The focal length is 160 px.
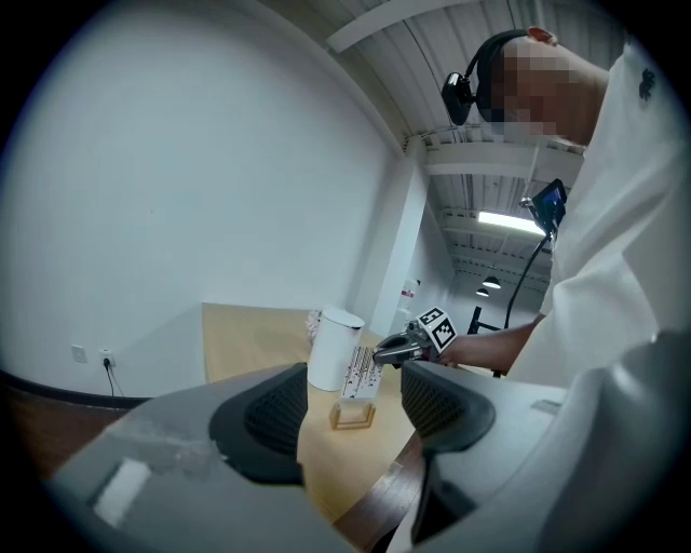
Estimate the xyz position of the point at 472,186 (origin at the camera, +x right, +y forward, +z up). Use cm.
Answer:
(187.8, 191.3, 137.4)

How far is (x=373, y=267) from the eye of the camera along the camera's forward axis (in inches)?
57.11

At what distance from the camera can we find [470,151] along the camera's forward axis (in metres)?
1.295

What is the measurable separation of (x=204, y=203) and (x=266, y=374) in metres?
0.899

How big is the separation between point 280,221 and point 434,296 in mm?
3482

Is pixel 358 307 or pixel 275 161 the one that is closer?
pixel 275 161

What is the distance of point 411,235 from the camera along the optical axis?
157.9cm

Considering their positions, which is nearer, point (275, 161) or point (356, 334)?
point (356, 334)

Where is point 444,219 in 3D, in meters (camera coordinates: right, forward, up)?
(1.936, 2.890, 1.154)

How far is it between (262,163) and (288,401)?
102.2 centimetres

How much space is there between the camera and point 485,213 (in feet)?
5.098

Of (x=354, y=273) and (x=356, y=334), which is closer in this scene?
(x=356, y=334)

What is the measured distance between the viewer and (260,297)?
0.876 m

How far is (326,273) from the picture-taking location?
117.8 cm

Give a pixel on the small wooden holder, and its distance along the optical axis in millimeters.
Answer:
[353,415], 325 millimeters

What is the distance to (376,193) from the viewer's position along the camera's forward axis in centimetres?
137.2

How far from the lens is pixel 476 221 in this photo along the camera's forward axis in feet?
8.226

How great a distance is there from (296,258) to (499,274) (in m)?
4.866
